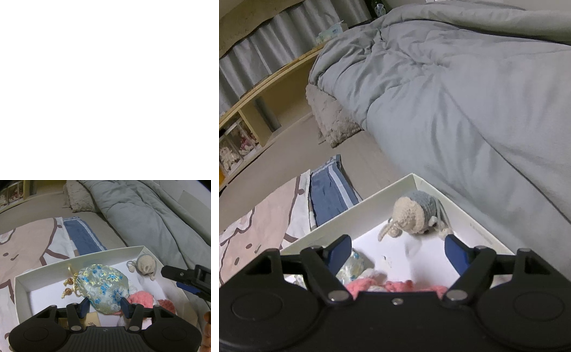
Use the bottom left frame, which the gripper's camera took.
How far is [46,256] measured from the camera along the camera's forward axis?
19.4cm

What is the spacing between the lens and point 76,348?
4.2 centimetres

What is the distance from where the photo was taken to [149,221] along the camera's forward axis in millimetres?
267

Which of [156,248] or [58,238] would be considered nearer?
[58,238]

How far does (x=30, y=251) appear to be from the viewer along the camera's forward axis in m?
0.20

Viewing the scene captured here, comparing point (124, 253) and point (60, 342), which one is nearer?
point (60, 342)

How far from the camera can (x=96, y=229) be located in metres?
0.34

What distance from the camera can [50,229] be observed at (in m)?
0.24

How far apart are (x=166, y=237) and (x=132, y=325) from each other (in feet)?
0.93

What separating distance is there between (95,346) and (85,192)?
0.61 meters

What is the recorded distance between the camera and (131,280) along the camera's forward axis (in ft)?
0.76

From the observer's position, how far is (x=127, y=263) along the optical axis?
0.26 m

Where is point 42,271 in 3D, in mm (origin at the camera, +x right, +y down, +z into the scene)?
(-97, -8, 129)

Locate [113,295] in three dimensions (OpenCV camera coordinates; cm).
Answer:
(1.4, 3.0, 15.6)

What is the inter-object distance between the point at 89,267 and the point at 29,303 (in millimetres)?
129

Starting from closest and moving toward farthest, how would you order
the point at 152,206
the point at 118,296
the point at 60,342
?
the point at 60,342, the point at 118,296, the point at 152,206

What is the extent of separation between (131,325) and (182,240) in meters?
0.30

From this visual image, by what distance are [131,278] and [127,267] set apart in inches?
1.32

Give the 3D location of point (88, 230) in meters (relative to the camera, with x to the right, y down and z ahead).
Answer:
(-0.053, -0.148, 0.292)

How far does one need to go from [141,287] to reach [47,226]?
334 millimetres

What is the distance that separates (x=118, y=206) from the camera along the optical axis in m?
0.31

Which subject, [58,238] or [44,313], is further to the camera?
[58,238]

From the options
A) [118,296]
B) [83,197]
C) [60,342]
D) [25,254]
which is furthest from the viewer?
[83,197]
